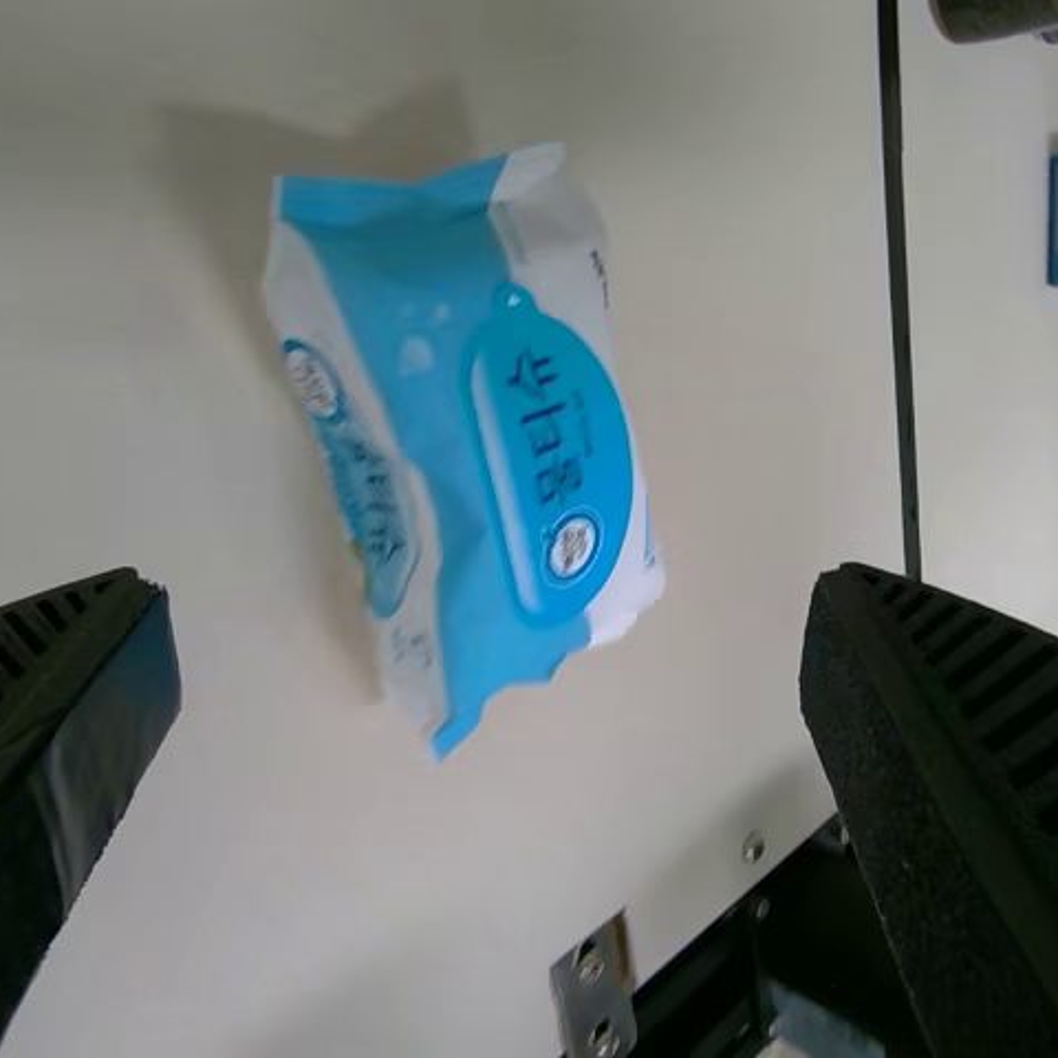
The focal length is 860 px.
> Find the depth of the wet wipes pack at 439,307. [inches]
about 6.8in
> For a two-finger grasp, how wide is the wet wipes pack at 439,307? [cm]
about 7.4cm
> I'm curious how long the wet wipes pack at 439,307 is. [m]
about 0.116m
